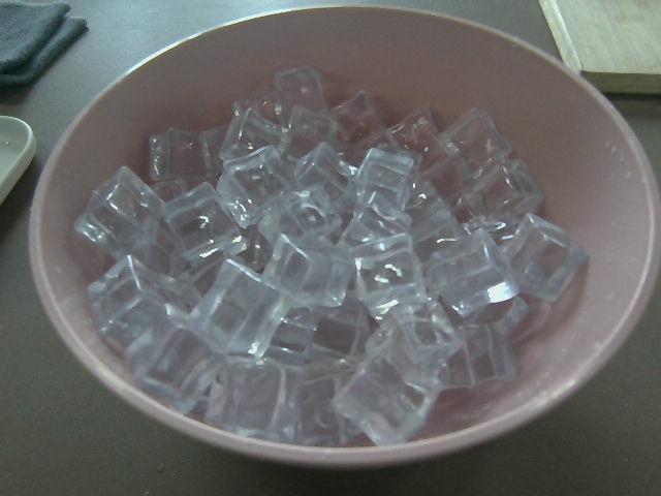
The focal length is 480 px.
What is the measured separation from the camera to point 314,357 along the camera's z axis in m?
0.16

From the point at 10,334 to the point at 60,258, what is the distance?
0.12 m

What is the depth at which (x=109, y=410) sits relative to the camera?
0.21 meters

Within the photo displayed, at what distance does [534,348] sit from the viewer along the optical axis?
6.70 inches

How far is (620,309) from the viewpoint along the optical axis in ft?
0.45

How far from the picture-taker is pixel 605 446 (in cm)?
19.7

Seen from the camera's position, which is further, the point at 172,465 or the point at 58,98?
the point at 58,98

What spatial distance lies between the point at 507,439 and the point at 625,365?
0.224 ft

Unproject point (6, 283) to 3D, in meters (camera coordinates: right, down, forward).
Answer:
(-0.172, 0.017, 0.255)

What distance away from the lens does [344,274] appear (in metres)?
0.18

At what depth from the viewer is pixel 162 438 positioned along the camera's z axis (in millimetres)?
204

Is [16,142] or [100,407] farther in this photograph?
[16,142]

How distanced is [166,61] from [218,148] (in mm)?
41

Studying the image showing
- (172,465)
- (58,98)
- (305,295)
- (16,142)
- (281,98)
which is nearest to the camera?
(305,295)

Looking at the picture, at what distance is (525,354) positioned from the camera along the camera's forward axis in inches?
6.72

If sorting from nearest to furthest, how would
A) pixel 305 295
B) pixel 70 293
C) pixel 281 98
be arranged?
pixel 70 293 < pixel 305 295 < pixel 281 98

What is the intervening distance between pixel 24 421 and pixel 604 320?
0.23 meters

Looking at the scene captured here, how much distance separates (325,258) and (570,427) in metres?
0.13

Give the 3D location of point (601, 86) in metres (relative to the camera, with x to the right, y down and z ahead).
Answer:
(0.185, -0.113, 0.328)

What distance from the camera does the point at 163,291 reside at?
158 mm

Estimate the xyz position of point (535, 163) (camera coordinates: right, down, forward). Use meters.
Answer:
(0.091, -0.039, 0.213)

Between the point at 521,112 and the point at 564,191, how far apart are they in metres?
0.04

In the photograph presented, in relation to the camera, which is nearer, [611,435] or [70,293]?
[70,293]
